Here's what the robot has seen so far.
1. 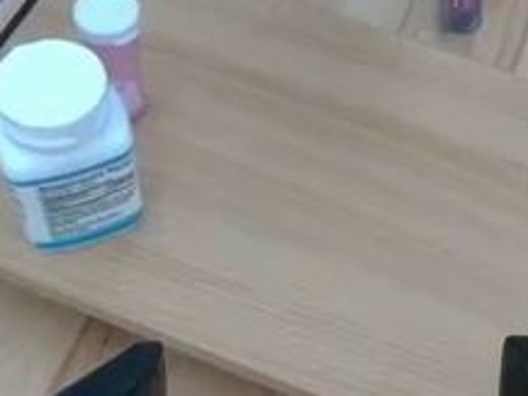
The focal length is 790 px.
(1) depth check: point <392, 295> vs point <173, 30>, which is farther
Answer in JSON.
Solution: {"answer": "point <173, 30>"}
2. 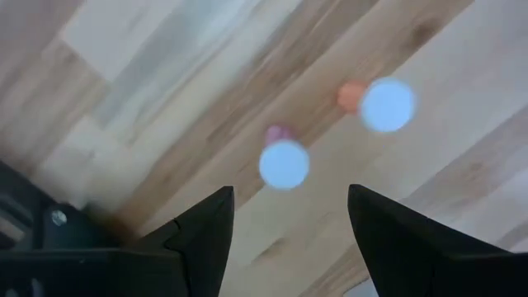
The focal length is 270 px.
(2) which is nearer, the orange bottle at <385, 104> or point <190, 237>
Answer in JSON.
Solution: {"answer": "point <190, 237>"}
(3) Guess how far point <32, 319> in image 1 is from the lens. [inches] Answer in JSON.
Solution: {"answer_in": 14.1}
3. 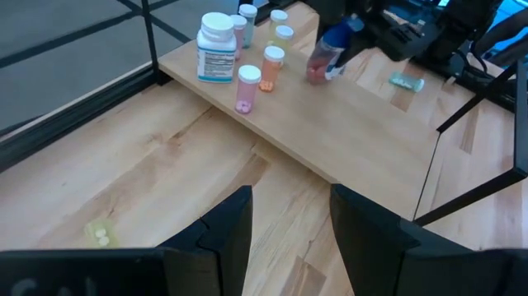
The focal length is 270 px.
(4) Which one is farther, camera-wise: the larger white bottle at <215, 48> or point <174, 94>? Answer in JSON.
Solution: {"answer": "point <174, 94>"}
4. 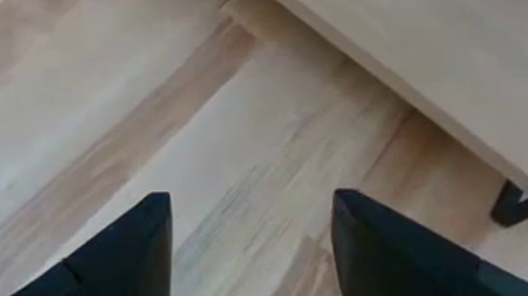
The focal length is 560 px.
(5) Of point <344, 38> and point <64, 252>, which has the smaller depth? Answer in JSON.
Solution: {"answer": "point <64, 252>"}
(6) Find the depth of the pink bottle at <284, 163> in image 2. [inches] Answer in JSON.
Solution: {"answer_in": 5.6}
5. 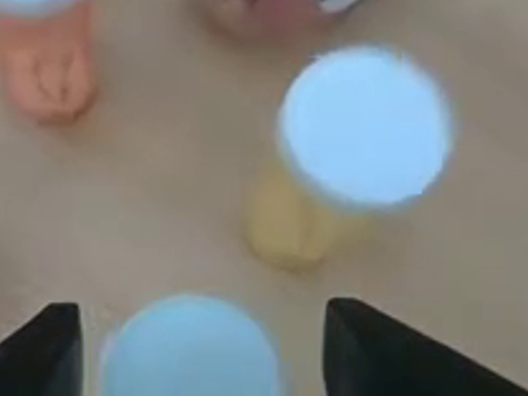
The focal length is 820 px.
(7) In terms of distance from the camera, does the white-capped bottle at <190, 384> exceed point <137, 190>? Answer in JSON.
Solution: {"answer": false}
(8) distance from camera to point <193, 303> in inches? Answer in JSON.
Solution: {"answer_in": 4.7}
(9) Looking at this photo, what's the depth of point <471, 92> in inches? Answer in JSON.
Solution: {"answer_in": 8.1}
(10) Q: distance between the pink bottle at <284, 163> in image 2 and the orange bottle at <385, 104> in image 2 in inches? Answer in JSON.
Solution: {"answer_in": 2.3}
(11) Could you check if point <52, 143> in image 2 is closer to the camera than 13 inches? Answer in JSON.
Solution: {"answer": true}
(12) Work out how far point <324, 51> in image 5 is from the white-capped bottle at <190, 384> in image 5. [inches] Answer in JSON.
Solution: {"answer_in": 4.3}
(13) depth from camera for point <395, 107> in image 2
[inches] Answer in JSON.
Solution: {"answer_in": 5.3}
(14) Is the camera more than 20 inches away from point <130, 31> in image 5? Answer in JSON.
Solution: {"answer": false}
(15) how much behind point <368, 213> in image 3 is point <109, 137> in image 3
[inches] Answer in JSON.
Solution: {"answer_in": 10.5}
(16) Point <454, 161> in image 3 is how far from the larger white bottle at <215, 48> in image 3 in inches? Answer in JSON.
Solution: {"answer_in": 17.0}
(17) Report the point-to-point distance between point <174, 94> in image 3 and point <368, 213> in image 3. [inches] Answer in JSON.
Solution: {"answer_in": 15.3}
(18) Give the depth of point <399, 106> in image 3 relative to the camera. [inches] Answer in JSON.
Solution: {"answer_in": 20.1}
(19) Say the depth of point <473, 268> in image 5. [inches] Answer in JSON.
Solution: {"answer_in": 7.6}
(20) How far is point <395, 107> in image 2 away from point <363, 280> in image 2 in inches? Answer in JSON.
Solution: {"answer_in": 6.9}
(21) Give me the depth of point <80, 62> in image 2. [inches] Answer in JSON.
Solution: {"answer_in": 7.2}
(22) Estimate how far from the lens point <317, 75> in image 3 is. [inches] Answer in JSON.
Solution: {"answer_in": 15.8}
